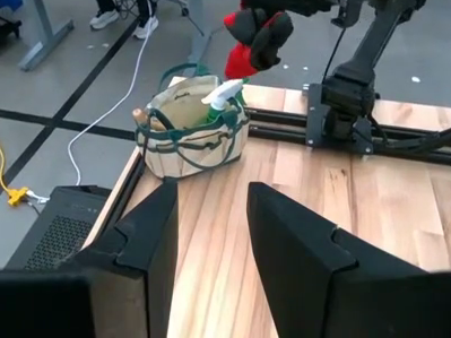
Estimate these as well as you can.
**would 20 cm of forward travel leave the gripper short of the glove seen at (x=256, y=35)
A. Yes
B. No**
A

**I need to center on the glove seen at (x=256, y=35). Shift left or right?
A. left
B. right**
B

